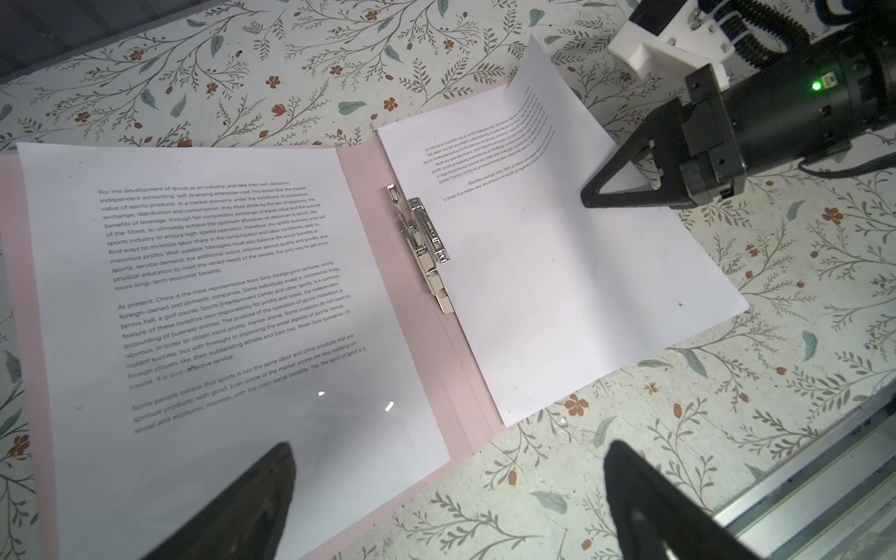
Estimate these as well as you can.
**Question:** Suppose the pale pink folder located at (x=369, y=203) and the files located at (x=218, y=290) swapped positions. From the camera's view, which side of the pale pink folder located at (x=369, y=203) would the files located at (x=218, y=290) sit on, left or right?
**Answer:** Right

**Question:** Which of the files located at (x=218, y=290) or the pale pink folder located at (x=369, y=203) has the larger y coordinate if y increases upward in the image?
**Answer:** The pale pink folder

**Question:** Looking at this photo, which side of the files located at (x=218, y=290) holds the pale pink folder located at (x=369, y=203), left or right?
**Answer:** Right

